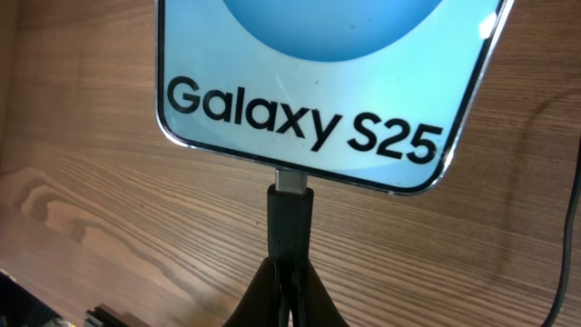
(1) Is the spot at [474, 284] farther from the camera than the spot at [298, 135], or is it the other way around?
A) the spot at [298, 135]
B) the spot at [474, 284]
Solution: B) the spot at [474, 284]
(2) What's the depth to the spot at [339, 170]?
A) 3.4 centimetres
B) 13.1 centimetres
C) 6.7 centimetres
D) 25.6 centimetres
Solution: C) 6.7 centimetres
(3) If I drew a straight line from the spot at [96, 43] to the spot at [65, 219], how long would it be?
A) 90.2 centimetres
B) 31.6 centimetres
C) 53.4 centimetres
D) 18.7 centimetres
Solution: B) 31.6 centimetres
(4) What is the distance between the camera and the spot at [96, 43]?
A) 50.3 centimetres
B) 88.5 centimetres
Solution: A) 50.3 centimetres
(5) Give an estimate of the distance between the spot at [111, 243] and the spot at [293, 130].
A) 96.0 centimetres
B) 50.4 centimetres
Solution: B) 50.4 centimetres
